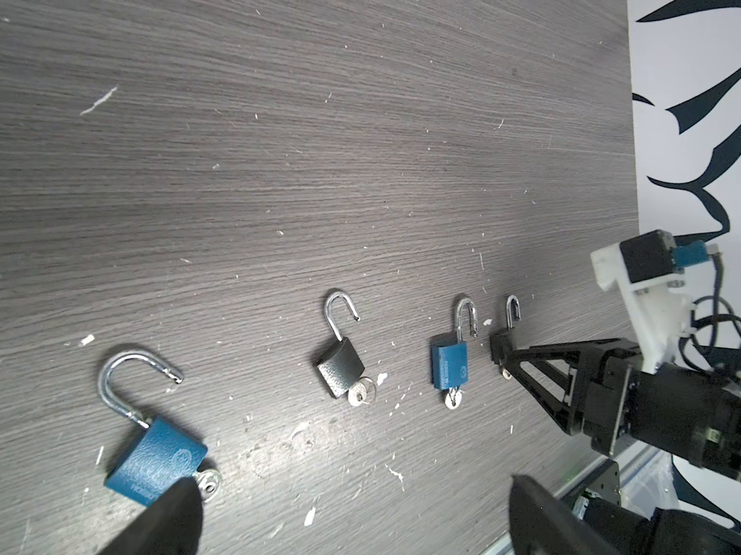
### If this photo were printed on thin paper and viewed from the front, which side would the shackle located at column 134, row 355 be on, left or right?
left

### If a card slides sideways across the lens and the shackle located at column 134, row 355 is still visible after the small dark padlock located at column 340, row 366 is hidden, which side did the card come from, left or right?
right

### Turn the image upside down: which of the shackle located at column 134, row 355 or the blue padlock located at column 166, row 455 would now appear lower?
the shackle

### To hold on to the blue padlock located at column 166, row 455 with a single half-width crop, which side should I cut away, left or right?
right

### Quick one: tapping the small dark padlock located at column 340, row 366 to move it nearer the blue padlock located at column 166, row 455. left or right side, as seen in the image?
right

